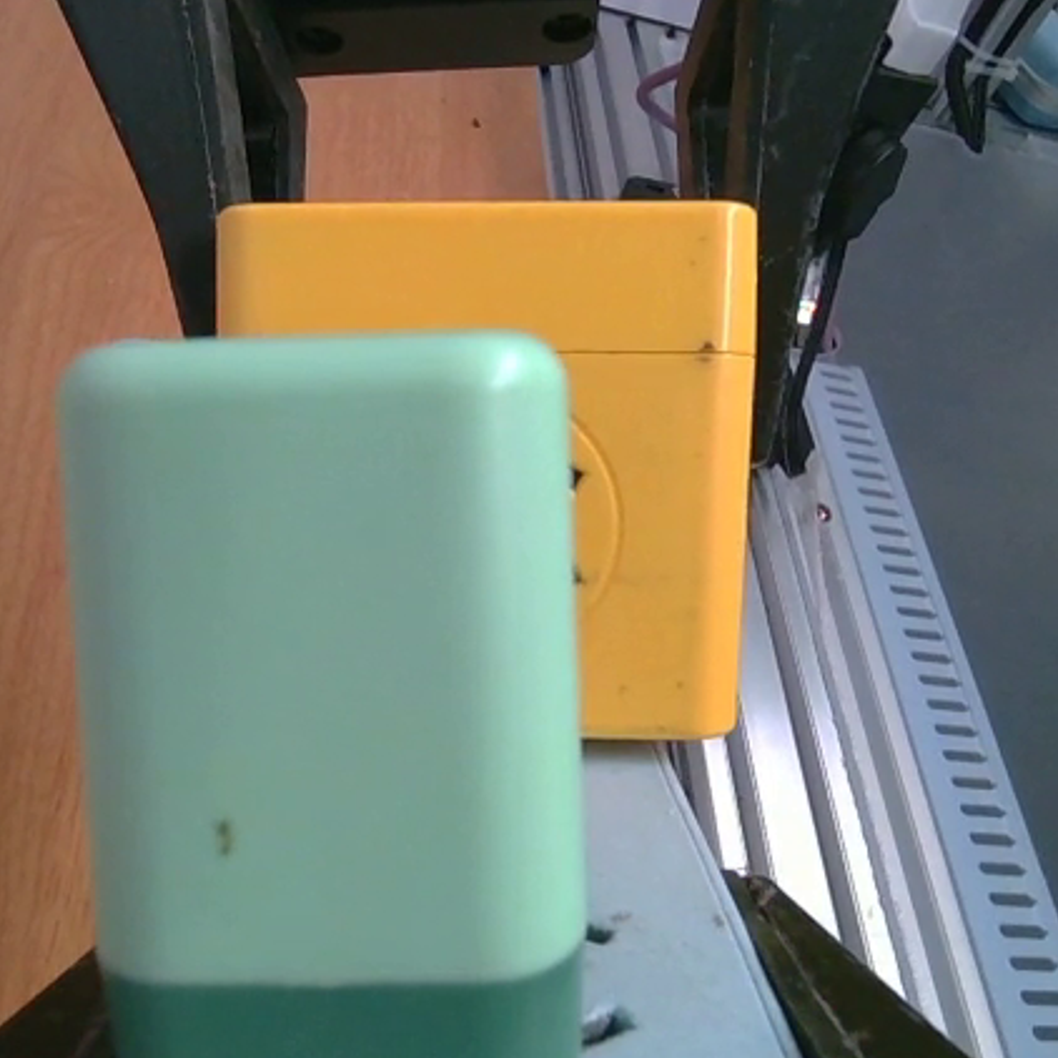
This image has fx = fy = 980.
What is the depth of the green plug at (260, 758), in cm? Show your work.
True span ~ 3.1 cm
Edge pixels: (88, 767), (577, 744)
Span in the image = sqrt((577 - 88)**2 + (767 - 744)**2) = 490 px
Depth = focal length * true span / span in the image = 980 * 3.1 / 490 = 6.2 cm
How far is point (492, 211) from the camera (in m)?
0.100
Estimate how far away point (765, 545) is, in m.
0.417
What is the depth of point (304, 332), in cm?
10.1
